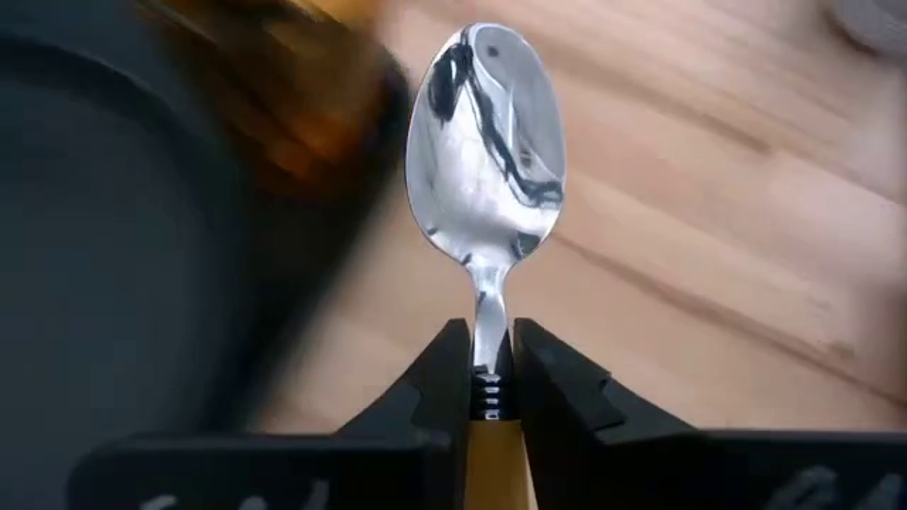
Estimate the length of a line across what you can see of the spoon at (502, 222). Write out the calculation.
Physical span ≈ 3.5 cm
Opposite edges: (417, 222), (554, 222)
Span in the image = 554 - 417 = 137 px
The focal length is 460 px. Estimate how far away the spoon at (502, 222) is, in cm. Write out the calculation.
Distance from the camera = focal length · physical span / span in the image = 460 · 3.5 / 137 = 11.8 cm
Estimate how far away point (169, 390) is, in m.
0.178
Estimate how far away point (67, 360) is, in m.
0.182
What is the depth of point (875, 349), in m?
0.251
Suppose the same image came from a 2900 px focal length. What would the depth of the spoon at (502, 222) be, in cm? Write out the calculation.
Distance from the camera = focal length · physical span / span in the image = 2900 · 3.5 / 137 = 74.1 cm
